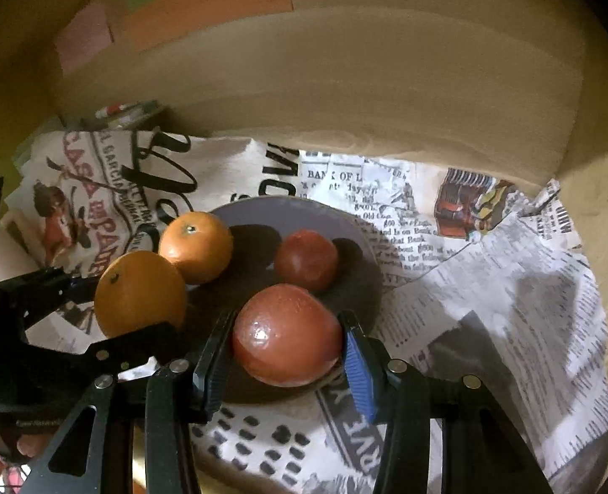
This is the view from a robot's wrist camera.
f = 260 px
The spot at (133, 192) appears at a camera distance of 23.4 centimeters.
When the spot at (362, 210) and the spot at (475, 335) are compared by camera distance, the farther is the spot at (362, 210).
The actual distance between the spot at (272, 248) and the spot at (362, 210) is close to 10.8 centimeters.
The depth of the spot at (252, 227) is 25.1 centimeters.
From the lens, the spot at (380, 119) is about 23.9 centimeters away.
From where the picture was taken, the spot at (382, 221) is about 26.2 centimeters away.
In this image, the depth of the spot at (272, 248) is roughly 23.4 centimeters.
